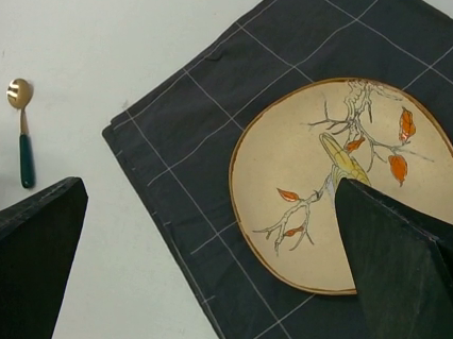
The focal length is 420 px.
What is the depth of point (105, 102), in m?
0.549
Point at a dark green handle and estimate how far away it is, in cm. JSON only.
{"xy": [28, 181], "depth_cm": 53.2}
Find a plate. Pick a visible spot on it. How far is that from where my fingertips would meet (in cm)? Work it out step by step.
Where the fingertips would meet: at (208, 185), depth ~ 14.9 cm
Plate: at (358, 129), depth ~ 39.7 cm
Forward = object depth - fingertip depth = 39.7 - 14.9 = 24.8 cm
Right of the fingertips ~ 14.3 cm
Down from the fingertips ~ -1.9 cm
Straight-line distance = sqrt(forward**2 + right**2 + down**2) = sqrt(24.8**2 + 14.3**2 + (-1.9)**2) = 28.7 cm
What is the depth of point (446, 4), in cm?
42.8
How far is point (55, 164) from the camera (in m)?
0.535
